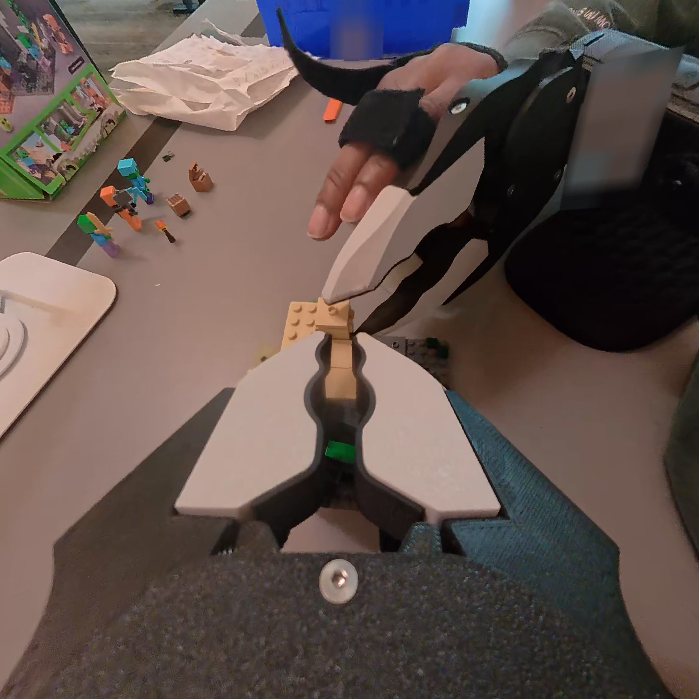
* **depth excess of point (212, 319) over point (177, 510):** 231 millimeters
* **lens-to-point (665, 29) distance:** 209 millimeters
* **estimated depth of point (596, 517):** 195 millimeters
* **nearer the camera, point (4, 395) or point (312, 141):** point (4, 395)
* **point (501, 419) distance from viewpoint:** 227 millimeters
